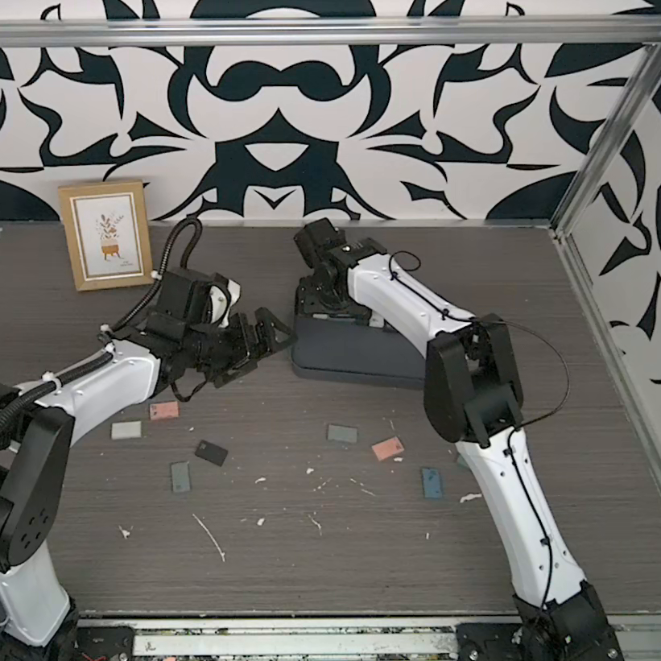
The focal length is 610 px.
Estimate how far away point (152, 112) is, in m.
1.08
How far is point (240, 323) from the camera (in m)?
0.81
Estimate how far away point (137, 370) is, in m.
0.64
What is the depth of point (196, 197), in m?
1.22
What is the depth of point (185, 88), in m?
1.04
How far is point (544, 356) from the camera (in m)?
0.64
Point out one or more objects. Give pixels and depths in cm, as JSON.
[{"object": "black eraser", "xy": [211, 452], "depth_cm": 93.0}, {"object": "pink eraser", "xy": [382, 451], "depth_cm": 92.7}, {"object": "grey eraser", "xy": [179, 472], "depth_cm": 90.1}, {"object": "wooden picture frame", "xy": [109, 236], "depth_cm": 108.1}, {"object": "blue eraser", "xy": [431, 477], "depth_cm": 89.5}]
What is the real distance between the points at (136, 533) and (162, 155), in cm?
65.3
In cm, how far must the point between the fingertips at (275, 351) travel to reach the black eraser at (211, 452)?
18.8
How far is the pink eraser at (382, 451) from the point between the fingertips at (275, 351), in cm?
22.6
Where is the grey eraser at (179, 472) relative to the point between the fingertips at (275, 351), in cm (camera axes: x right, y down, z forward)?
-14.1, 17.9, 0.4
